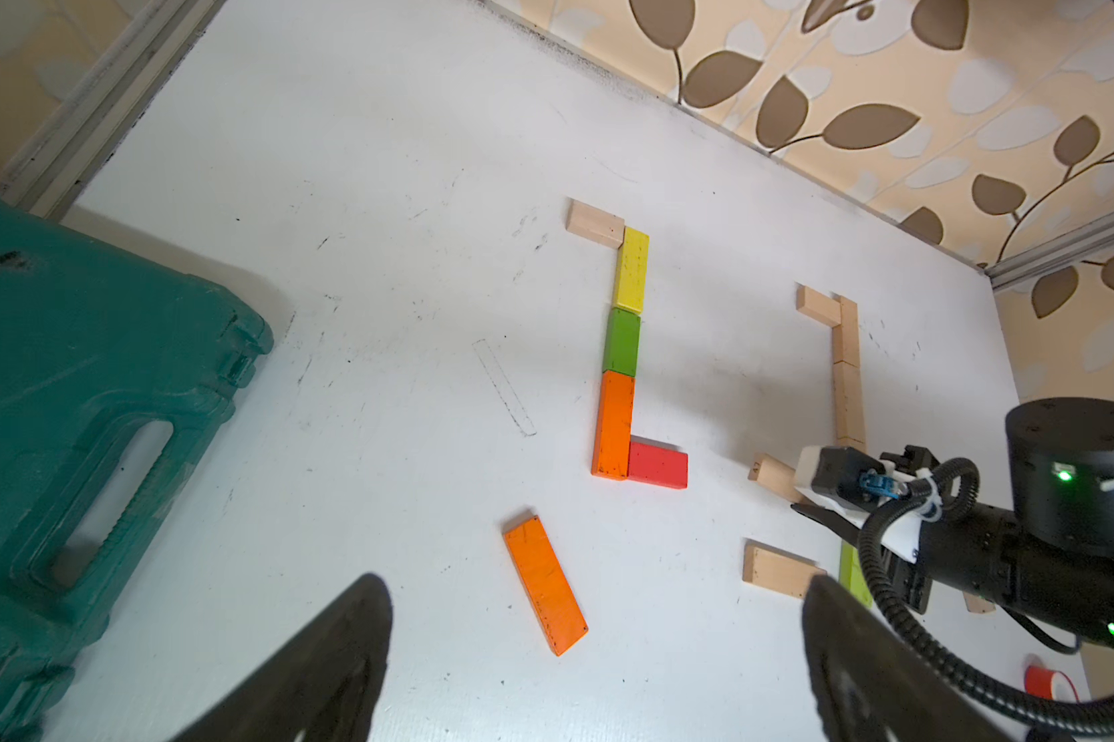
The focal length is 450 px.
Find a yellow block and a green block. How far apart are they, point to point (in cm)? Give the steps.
Yellow block: at (633, 254), depth ≈ 46.7 cm
Green block: at (624, 323), depth ≈ 43.6 cm
Gap in the image plane ≈ 7.0 cm
Depth gap = 46.7 - 43.6 = 3.1 cm
Distance = √(gap in the image plane² + depth gap²) = √(7.0² + 3.1²) = 7.7 cm
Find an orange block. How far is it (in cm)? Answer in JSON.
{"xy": [535, 560], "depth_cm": 34.1}
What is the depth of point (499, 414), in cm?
37.0
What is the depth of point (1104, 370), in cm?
66.1
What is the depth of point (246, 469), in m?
0.29
